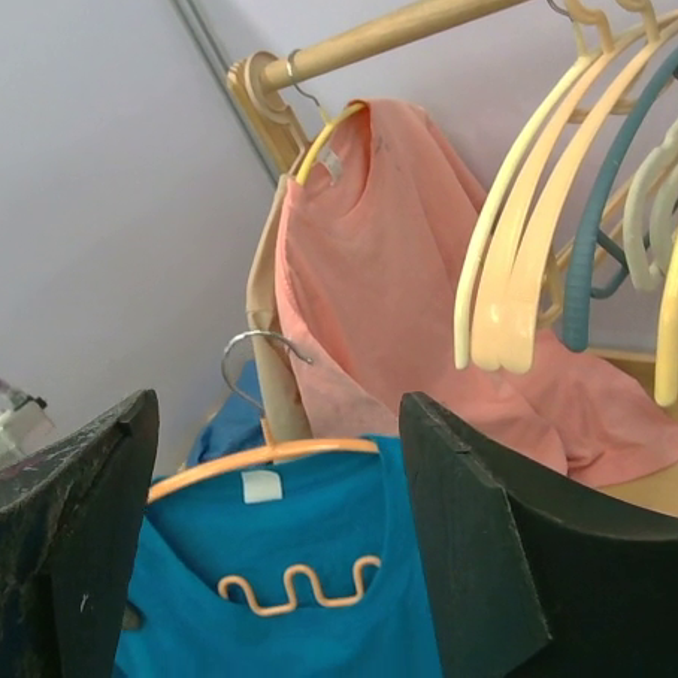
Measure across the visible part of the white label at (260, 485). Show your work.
Physical size ≈ 2.5 cm
Edges: (244, 488), (281, 483)
Size in the image = √((281 - 244)² + (488 - 483)²) = 37 px
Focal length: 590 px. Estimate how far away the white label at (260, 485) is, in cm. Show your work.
Distance from the camera = focal length × physical size / size in the image = 590 × 2.5 / 37 = 39.9 cm
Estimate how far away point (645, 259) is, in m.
0.307
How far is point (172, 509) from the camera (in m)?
0.393
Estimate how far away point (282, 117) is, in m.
0.642
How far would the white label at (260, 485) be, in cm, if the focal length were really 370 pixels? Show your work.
Distance from the camera = focal length × physical size / size in the image = 370 × 2.5 / 37 = 25.0 cm
